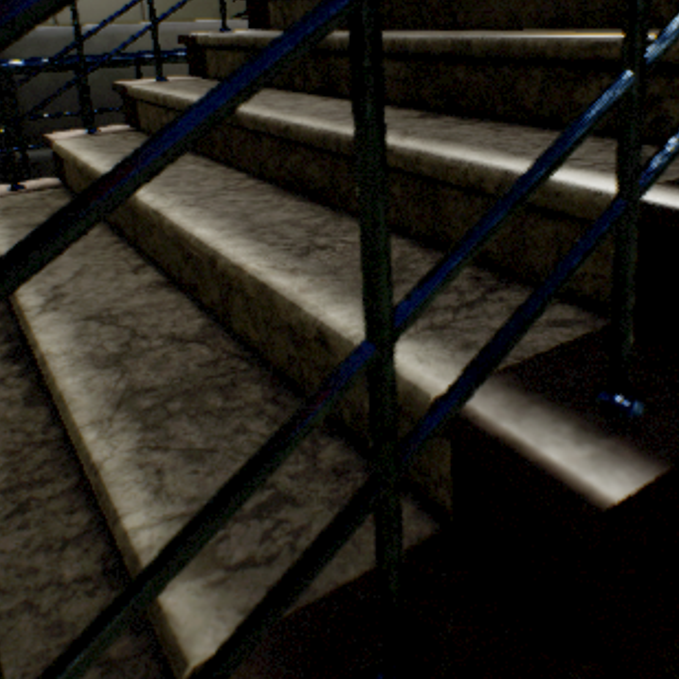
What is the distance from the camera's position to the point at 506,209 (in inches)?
22.1

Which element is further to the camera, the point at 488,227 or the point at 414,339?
the point at 414,339

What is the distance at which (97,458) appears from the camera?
1.05 metres

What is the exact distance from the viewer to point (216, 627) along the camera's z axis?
0.78 meters

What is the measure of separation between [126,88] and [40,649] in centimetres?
213

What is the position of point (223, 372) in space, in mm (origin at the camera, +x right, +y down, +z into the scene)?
(-193, 45, 1248)

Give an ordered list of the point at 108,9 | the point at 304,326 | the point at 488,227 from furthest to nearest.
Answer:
1. the point at 108,9
2. the point at 304,326
3. the point at 488,227

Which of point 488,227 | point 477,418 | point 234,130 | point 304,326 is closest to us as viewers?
point 488,227

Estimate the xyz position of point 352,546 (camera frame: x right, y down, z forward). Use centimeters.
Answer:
(2, 22, 86)

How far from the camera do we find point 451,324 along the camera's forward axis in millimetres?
943

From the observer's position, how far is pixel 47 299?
161 cm

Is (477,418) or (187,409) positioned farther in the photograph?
(187,409)

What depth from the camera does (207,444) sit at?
1059 mm

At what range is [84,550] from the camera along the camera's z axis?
1160 millimetres

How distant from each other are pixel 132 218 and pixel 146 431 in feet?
3.07

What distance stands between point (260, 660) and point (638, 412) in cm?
43

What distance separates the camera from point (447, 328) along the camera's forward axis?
3.06 feet

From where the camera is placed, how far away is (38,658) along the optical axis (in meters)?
1.00

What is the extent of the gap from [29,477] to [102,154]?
1249 millimetres

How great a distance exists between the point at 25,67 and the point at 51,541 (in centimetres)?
223

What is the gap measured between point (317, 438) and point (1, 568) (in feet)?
1.64

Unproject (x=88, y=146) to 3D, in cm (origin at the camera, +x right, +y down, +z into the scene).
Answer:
(-86, -68, 242)

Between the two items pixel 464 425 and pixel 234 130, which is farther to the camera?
pixel 234 130
